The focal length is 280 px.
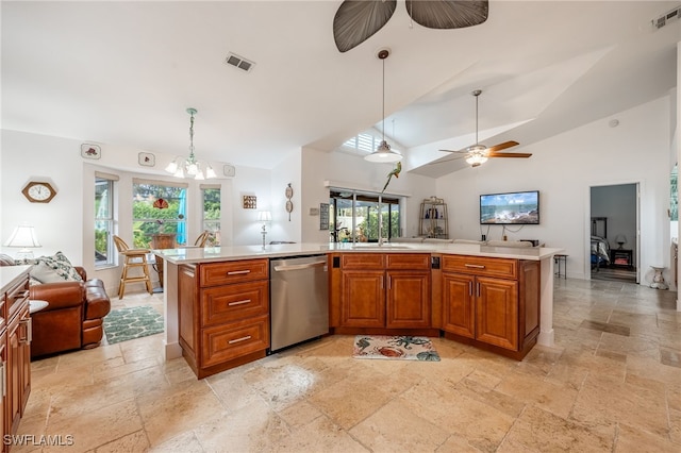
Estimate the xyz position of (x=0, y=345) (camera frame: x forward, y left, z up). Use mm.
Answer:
(1110, 1360, -475)

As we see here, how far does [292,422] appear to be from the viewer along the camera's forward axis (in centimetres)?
158

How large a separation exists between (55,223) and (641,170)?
387 inches

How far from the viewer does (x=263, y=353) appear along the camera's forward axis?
233 cm

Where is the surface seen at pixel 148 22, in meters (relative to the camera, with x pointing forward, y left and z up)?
(2.32, 1.60, 1.70)

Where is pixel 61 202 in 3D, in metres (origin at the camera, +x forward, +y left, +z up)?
(3.85, 3.87, 0.33)

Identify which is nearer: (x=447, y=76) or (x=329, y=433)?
(x=329, y=433)

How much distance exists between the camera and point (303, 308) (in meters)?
2.54

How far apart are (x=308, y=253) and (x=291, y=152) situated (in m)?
3.24

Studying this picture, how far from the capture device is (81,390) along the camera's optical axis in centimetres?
190

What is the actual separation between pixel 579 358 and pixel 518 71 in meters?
3.84

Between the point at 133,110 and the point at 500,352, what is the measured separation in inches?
188

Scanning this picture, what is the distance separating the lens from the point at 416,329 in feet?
8.98

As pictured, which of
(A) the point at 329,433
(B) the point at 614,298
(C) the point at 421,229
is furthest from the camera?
(C) the point at 421,229

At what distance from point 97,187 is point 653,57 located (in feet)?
27.9

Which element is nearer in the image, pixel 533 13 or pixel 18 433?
pixel 18 433

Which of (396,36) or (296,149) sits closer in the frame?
(396,36)

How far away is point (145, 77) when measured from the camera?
2.88 metres

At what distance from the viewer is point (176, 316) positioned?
2377mm

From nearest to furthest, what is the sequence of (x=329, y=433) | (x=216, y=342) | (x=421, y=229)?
(x=329, y=433) < (x=216, y=342) < (x=421, y=229)

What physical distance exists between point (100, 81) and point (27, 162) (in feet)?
6.21

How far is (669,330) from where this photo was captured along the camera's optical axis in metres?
2.94

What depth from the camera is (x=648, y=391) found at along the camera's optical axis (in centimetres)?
186
